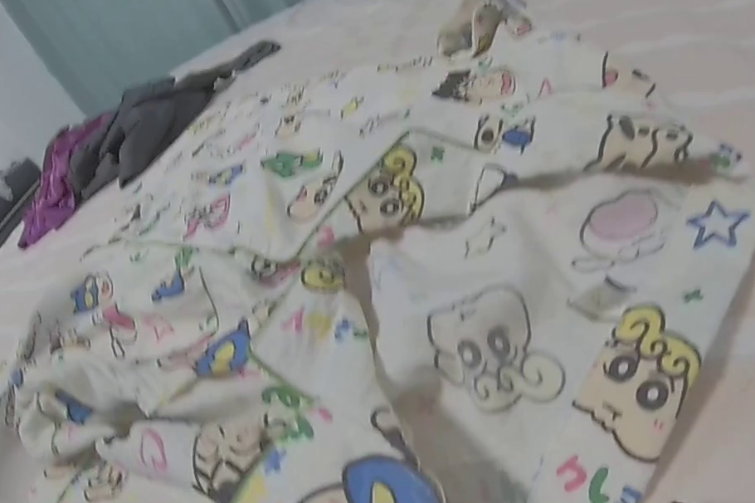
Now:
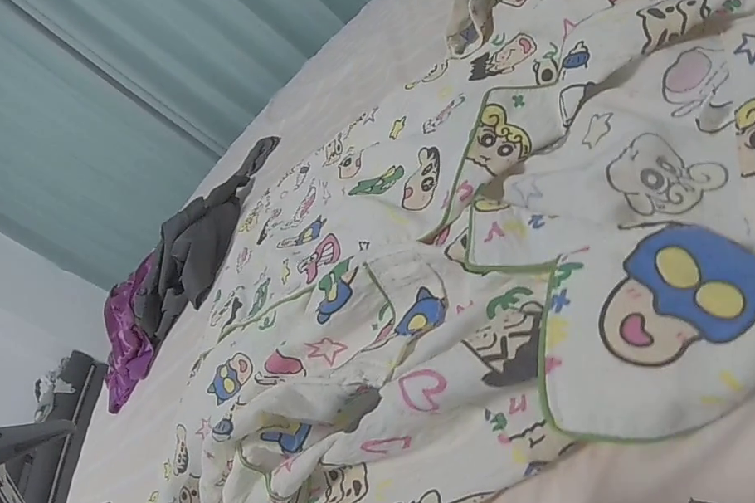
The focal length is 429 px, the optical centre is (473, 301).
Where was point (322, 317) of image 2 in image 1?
[155, 295]
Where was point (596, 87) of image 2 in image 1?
[517, 182]
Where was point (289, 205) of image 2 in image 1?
[233, 131]
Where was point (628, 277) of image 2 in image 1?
[340, 485]
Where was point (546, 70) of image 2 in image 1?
[488, 131]
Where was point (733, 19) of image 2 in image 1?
[714, 176]
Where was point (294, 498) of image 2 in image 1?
[73, 458]
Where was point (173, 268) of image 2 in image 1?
[118, 136]
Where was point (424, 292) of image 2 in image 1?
[244, 324]
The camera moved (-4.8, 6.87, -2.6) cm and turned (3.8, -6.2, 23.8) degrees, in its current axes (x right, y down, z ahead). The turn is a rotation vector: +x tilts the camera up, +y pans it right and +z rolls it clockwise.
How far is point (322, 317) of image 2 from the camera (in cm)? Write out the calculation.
Match in image 1: (155, 295)
Lens distortion: too large to triangulate
Depth ≈ 24.7 cm
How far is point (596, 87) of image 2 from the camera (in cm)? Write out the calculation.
Match in image 1: (517, 182)
Lens distortion: too large to triangulate
Depth ≈ 21.6 cm
